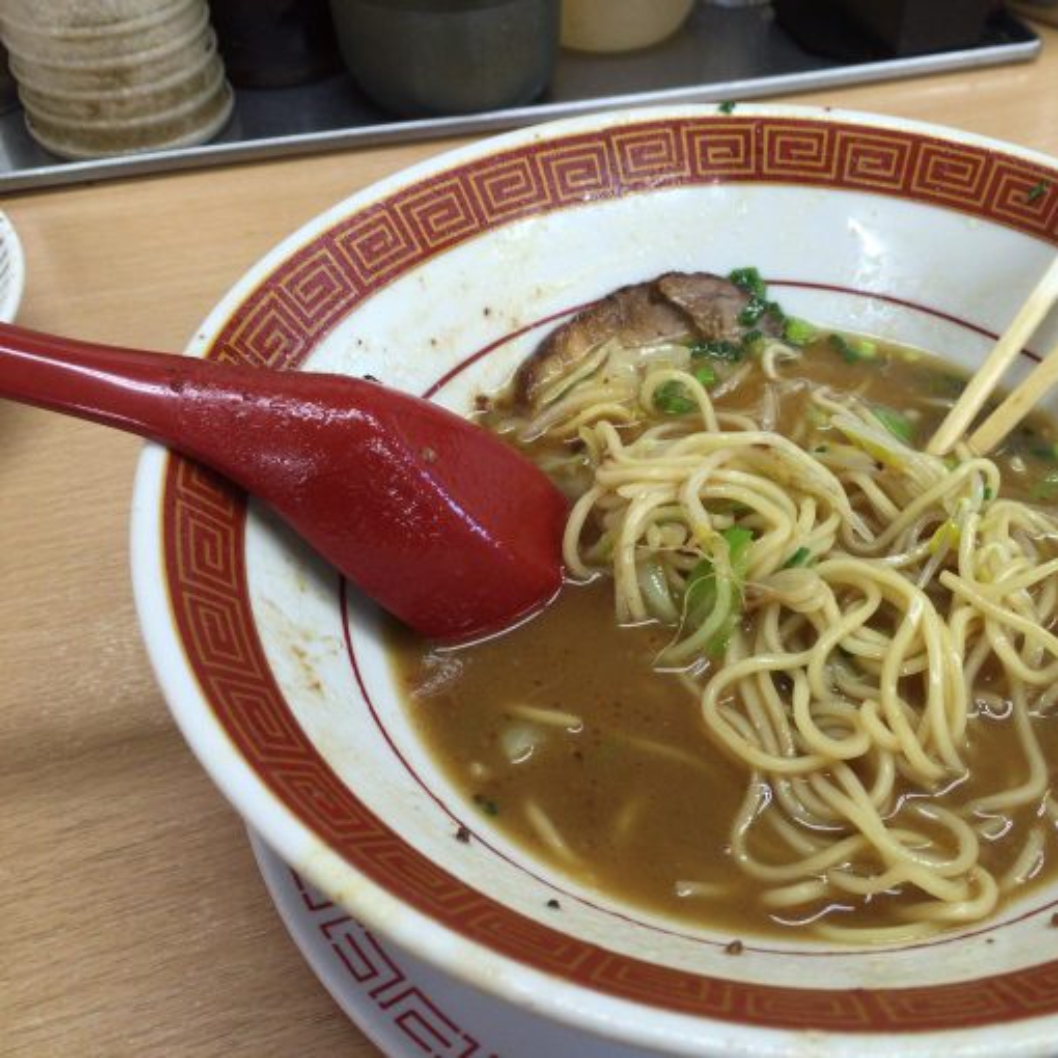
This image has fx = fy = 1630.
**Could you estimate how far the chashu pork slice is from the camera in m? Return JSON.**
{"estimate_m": 0.319}

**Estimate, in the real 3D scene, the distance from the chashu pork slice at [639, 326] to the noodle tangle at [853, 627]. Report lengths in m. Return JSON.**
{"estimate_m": 0.083}

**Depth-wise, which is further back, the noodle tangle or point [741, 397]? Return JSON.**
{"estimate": "point [741, 397]"}

